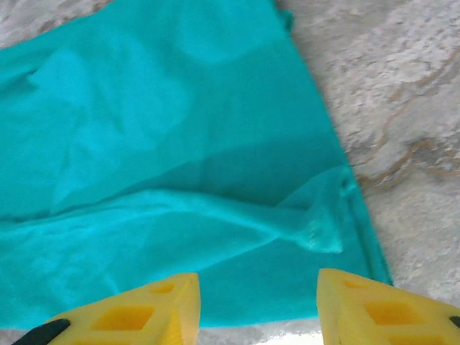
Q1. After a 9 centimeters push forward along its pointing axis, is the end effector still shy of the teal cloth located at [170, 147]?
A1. yep

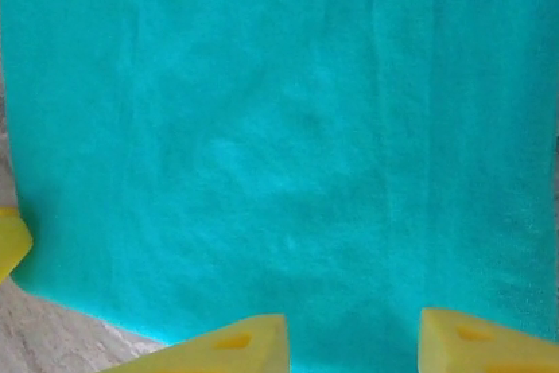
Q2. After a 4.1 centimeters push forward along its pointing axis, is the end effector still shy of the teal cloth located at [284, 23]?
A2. yep

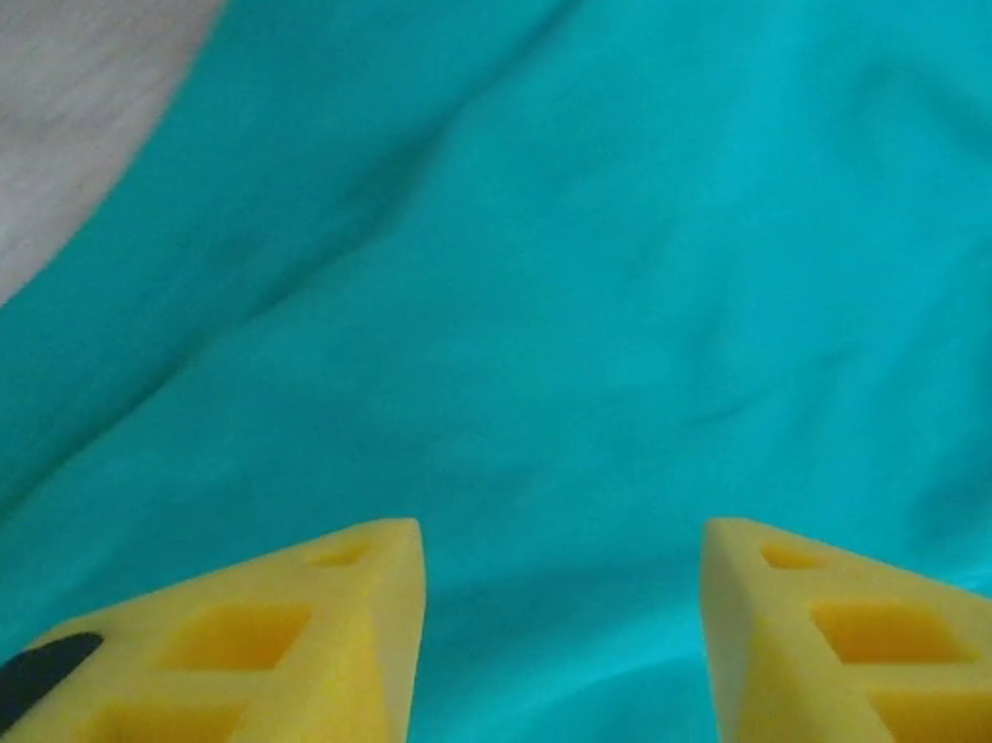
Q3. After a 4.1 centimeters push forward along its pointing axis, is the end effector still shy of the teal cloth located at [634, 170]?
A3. yep

